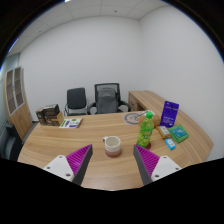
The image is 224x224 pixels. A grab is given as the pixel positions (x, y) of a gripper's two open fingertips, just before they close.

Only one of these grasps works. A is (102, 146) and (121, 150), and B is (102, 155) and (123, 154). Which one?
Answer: A

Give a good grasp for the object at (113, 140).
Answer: [[103, 146], [122, 145]]

